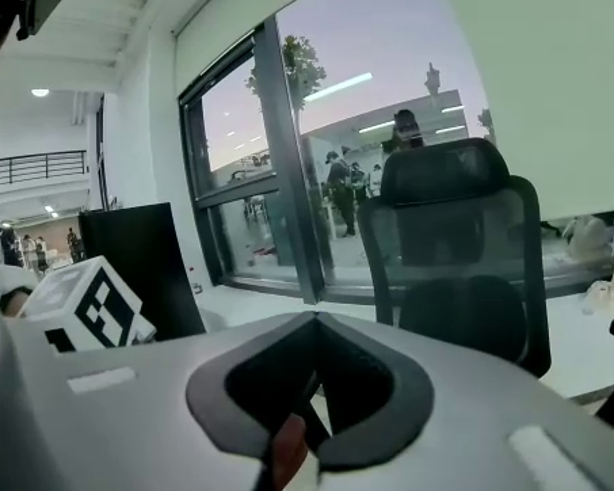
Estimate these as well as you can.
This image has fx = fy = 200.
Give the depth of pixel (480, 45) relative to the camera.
~33.6 centimeters.
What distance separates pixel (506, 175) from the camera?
~38.1 centimeters.
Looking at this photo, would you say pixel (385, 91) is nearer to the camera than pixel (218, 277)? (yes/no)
Yes.
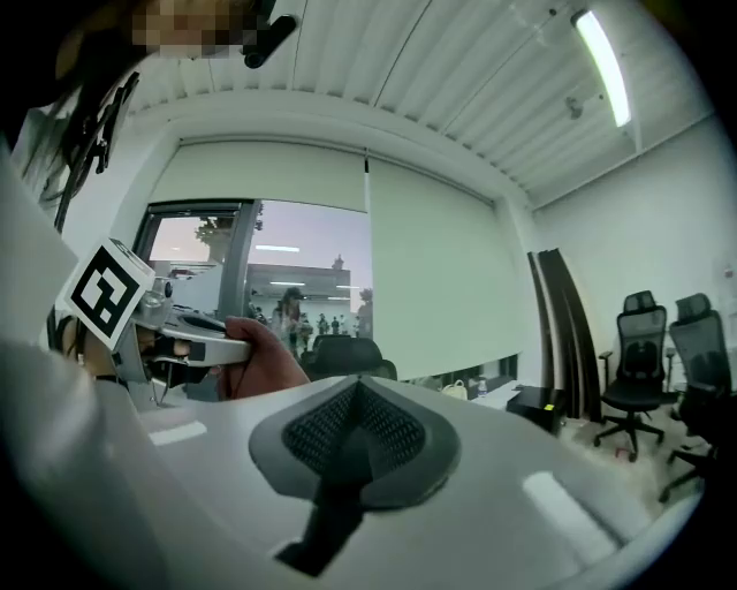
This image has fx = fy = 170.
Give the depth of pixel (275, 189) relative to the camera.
~106.6 centimeters.
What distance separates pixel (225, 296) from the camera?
~88.9 centimeters.
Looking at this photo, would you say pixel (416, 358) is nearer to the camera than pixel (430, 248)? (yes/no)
Yes.
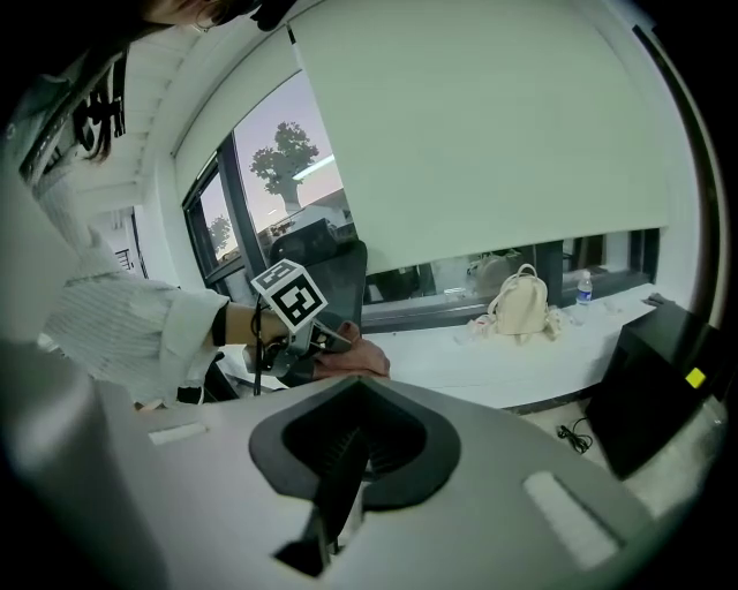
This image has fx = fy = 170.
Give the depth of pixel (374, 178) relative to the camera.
~62.7 centimeters.
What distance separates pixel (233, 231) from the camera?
~106.0 centimeters.
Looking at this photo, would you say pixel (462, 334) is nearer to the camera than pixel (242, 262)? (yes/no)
Yes.
